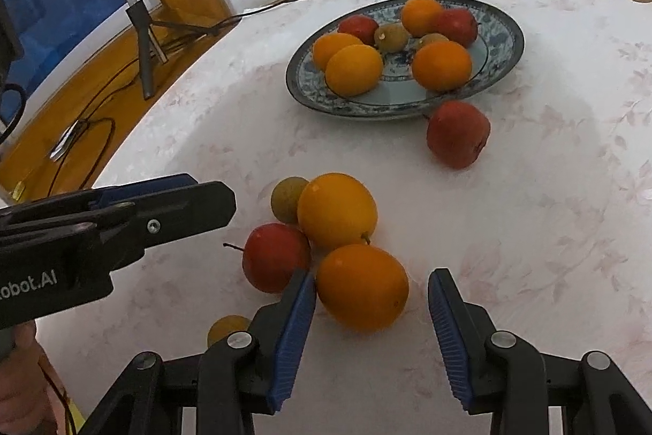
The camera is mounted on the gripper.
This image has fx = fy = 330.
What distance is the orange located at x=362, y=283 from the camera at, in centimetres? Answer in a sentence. The orange located at x=362, y=283 is at a depth of 11.1 centimetres.
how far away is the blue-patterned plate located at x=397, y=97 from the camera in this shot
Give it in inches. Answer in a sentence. In this image, the depth of the blue-patterned plate located at x=397, y=97 is roughly 8.0 inches.
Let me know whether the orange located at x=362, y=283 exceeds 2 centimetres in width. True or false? True
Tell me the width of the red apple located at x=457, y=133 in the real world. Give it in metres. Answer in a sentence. The red apple located at x=457, y=133 measures 0.029 metres across.
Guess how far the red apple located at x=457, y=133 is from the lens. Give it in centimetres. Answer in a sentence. The red apple located at x=457, y=133 sits 14.8 centimetres from the camera.
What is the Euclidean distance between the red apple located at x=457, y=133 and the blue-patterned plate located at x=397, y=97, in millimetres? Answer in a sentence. The blue-patterned plate located at x=397, y=97 lies at a distance from the red apple located at x=457, y=133 of about 69 millimetres.
